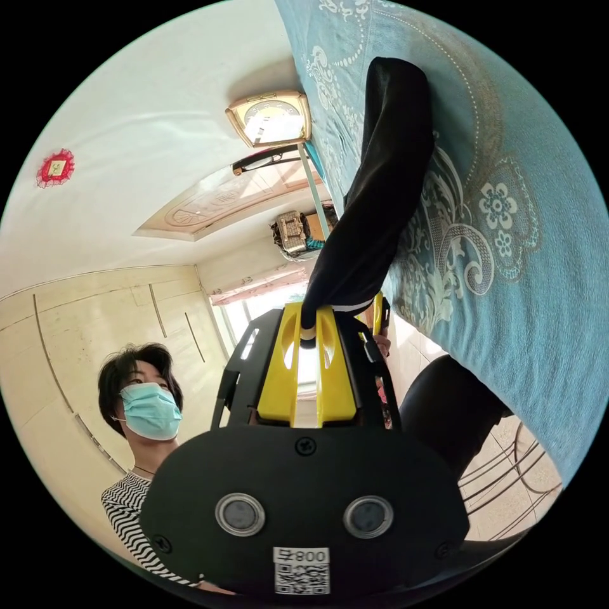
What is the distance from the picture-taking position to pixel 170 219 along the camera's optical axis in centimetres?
147.4

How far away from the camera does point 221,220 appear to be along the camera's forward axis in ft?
6.879

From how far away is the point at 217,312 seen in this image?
3.837 m

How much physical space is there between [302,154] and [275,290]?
2.643 m

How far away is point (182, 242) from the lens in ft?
6.804

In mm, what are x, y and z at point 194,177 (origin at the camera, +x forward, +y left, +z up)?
(956, 811, 963)

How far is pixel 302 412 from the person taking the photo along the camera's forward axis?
3.826m

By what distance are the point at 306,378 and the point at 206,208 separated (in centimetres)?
390.1

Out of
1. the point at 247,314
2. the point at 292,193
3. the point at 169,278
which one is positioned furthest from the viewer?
the point at 247,314

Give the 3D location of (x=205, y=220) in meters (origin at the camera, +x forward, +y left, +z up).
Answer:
(1.916, 1.256, 1.122)

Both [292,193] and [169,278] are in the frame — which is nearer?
[292,193]

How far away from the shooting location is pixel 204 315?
141.52 inches

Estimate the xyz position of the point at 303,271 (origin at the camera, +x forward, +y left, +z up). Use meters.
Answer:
(3.178, 0.010, 0.660)

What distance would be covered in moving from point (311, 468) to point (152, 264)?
349.9 centimetres

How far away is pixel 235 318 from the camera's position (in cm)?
400.3

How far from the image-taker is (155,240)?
1.621m

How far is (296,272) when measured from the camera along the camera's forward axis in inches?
126.15

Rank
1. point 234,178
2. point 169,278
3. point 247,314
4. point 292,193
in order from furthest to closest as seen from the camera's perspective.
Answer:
point 247,314
point 169,278
point 292,193
point 234,178

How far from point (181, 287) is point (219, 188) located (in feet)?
8.100

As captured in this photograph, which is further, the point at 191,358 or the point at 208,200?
the point at 191,358

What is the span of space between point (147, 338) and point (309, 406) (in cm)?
360.1

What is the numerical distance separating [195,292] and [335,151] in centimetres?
380.8

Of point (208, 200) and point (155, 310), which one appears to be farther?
point (155, 310)
